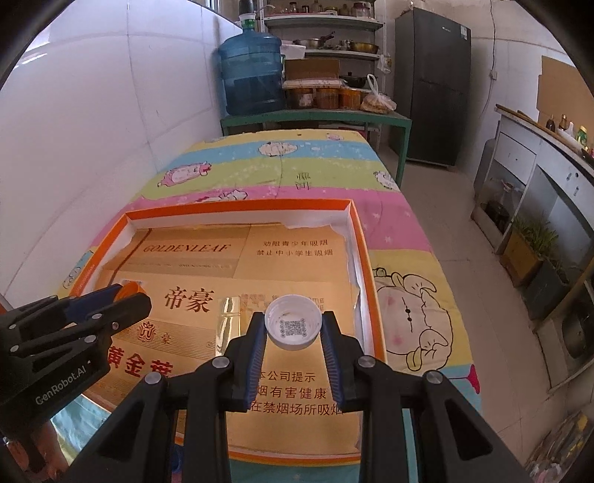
Query: What depth does the camera see the surface at (365,130) at? I need it in cm. Reply in plain English.
Result: Roughly 143.0 cm.
Query: Is distance camera to the surface at (170,264) smaller than 53 cm?
Result: yes
Query: What's the range from the camera to the surface at (143,201)? I need it in cm. Reply in plain English.
Result: 33.2 cm, roughly.
Query: Taking depth into account, what's the distance between the surface at (365,130) and the surface at (455,100)? I need it in cm. Reply in plain English.
Result: About 95.2 cm.
Query: The surface at (455,100) is how far from the camera? I need it in cm. Reply in plain English.
Result: 118.7 cm or so.
Query: If I'm looking through this camera, how far away is the surface at (228,123)? I need it in cm. Reply in plain English.
Result: 81.1 cm, roughly.
Query: Taking 93 cm as the threshold, is the surface at (452,138) beyond it from the camera?
Result: yes
Query: what is distance of the surface at (347,134) to the camera
I need it in cm. Reply in plain English.
Result: That's 54.0 cm.
